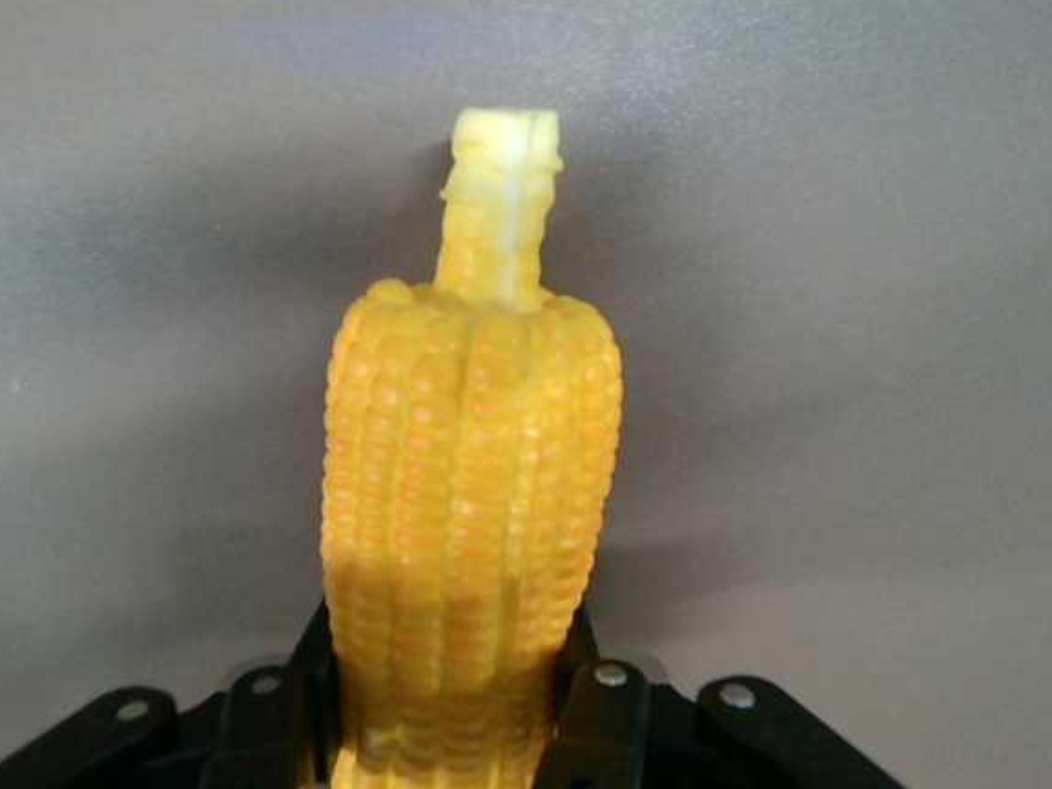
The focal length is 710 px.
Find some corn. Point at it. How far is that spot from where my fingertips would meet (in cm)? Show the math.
Where the fingertips would meet: at (455, 613), depth ~ 16.4 cm
Corn: at (471, 418), depth ~ 10.4 cm
Forward = object depth - fingertip depth = 10.4 - 16.4 = -6.0 cm
Right of the fingertips ~ 0.6 cm
Down from the fingertips ~ -5.1 cm
Straight-line distance = sqrt(forward**2 + right**2 + down**2) = sqrt((-6.0)**2 + 0.6**2 + (-5.1)**2) = 7.9 cm
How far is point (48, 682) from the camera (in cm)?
17.1
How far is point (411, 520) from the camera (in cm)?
10.9
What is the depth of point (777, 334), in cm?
14.4
